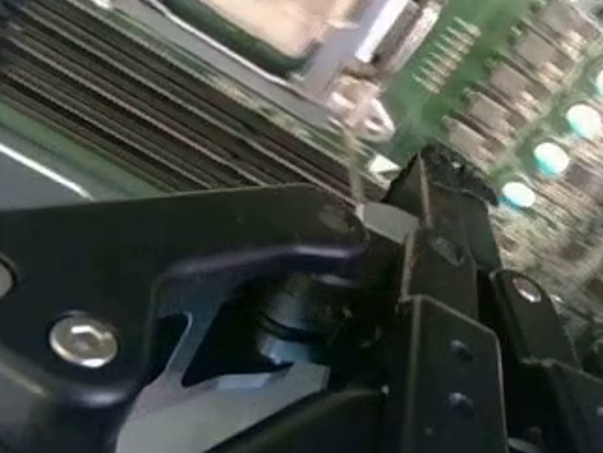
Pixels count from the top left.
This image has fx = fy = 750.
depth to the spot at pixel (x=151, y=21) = 8.1 inches
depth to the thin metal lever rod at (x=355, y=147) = 8.6 inches
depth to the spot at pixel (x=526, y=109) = 8.0 inches
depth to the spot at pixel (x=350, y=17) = 7.6 inches
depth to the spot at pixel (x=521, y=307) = 4.5 inches
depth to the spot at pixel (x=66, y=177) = 9.2 inches
